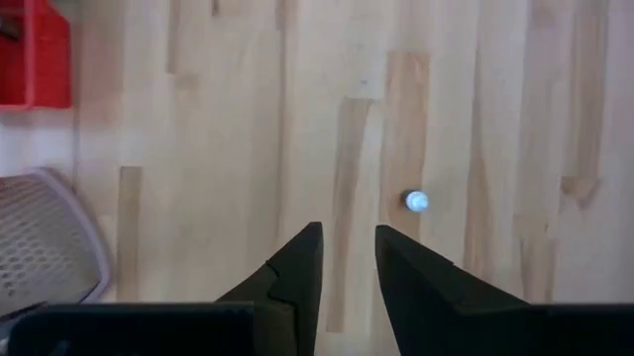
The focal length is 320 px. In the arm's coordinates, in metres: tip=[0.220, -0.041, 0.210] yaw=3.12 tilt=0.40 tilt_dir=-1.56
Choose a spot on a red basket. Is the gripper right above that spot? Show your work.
Red basket: pixel (34, 55)
Spot straight below the gripper: (333, 211)
Offset right in the picture: about -0.257 m
Offset up in the picture: about 0.134 m
Picture right, in the arm's axes = (cos(yaw), sin(yaw)) = (cos(3.12), sin(3.12)) = (-1.000, 0.022)
Picture up, in the arm's axes = (-sin(yaw), cos(yaw)) = (-0.022, -1.000)
Move = offset right * picture right + offset up * picture up = -0.257 * (-1.000, 0.022) + 0.134 * (-0.022, -1.000) = (0.254, -0.140) m
Goal = tip + move = (0.220, -0.041) + (0.254, -0.140) = (0.474, -0.181) m
Distance to move = sqrt(0.254^2 + (-0.140)^2) = 0.290 m
Lined up (within 0.02 m)? 0.290 >= 0.02, so no
